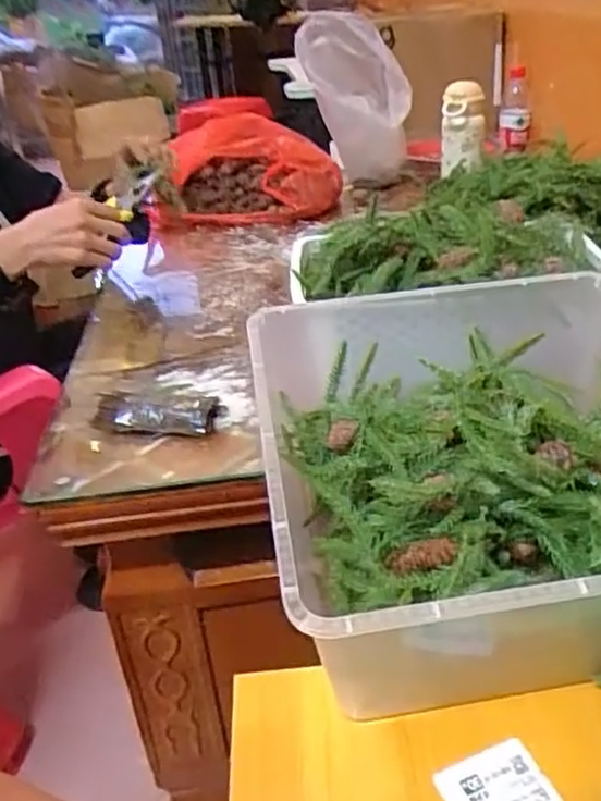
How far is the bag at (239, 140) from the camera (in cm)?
136.5
